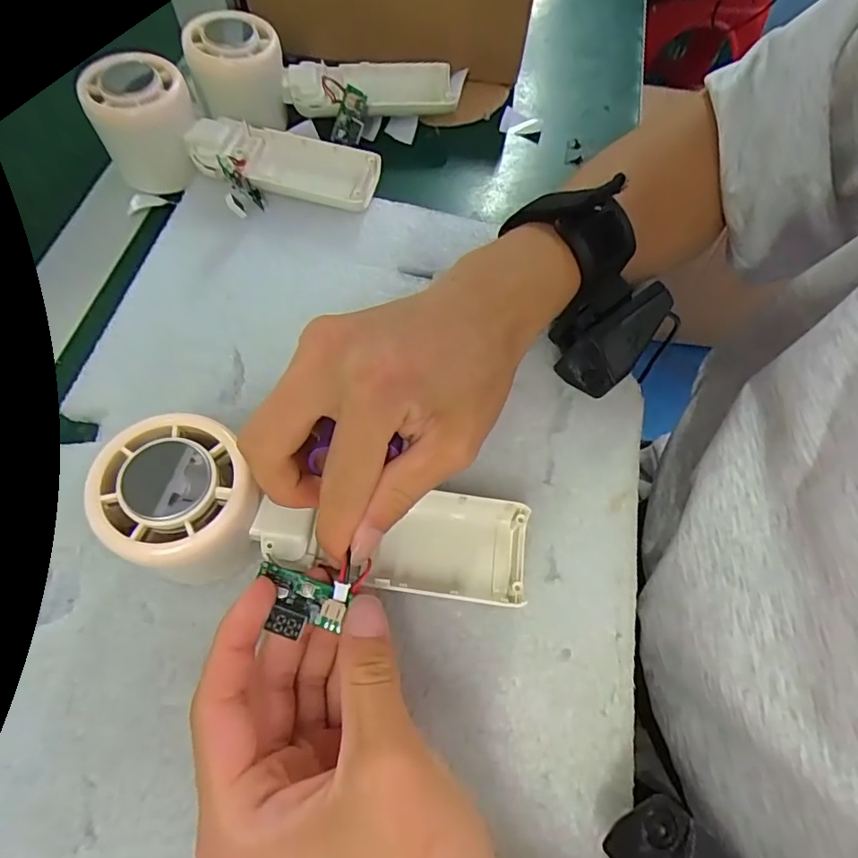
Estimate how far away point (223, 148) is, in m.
0.28
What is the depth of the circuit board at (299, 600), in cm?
18.5
